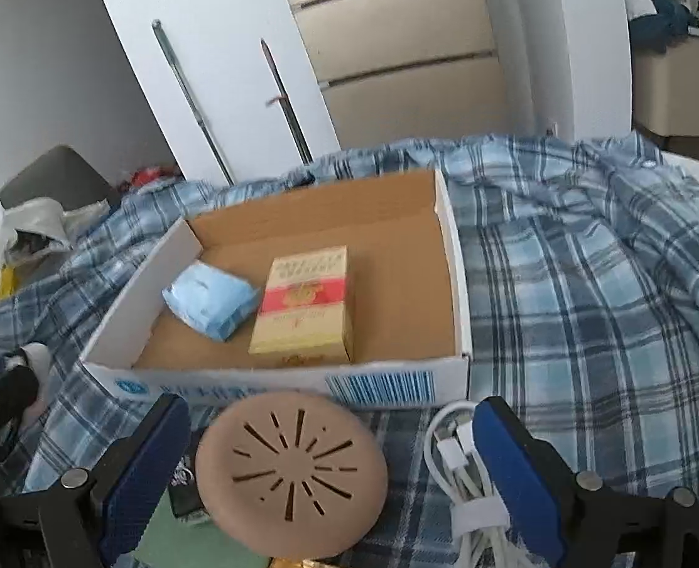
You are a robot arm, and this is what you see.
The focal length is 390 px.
In this image, the depth of point (x=212, y=330) is roughly 247 millimeters.
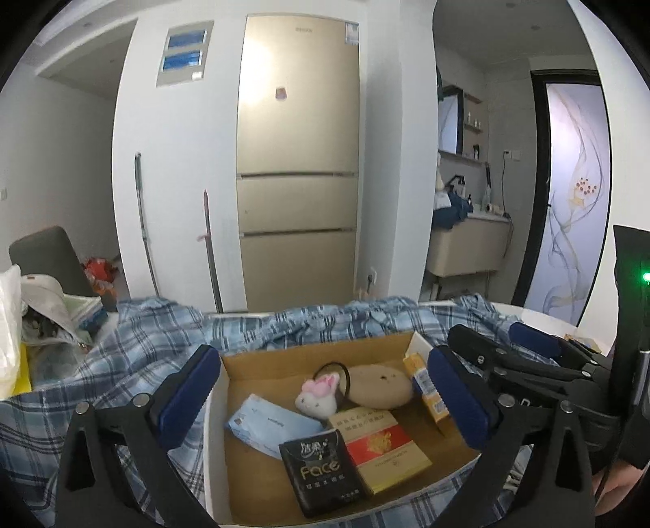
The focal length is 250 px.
In this image, the depth of point (x=466, y=126) is roughly 1538 millimeters.
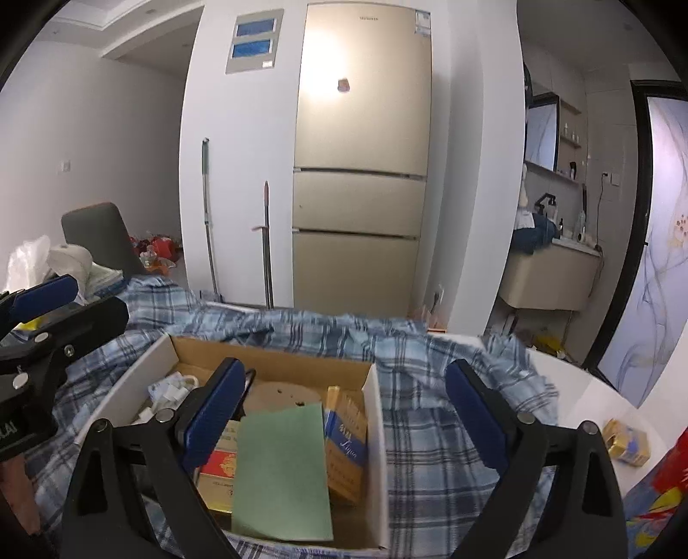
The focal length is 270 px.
In this image, the depth of point (x=198, y=299) is roughly 401 millimeters.
